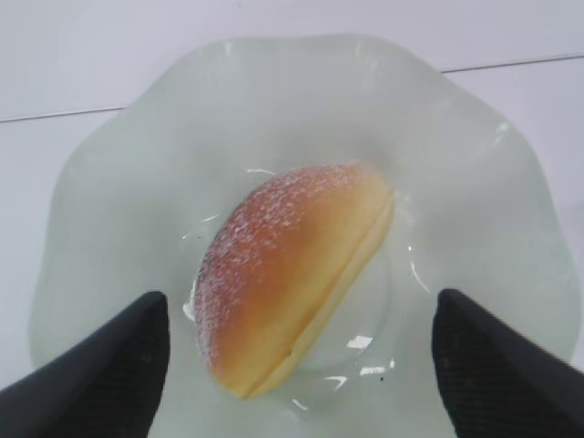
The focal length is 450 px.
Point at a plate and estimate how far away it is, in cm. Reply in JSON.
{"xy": [244, 111], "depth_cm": 20.3}
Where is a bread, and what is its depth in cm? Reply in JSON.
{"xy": [283, 262], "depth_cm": 16.8}
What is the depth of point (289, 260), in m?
0.168
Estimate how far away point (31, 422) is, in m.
0.065
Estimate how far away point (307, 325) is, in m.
0.171
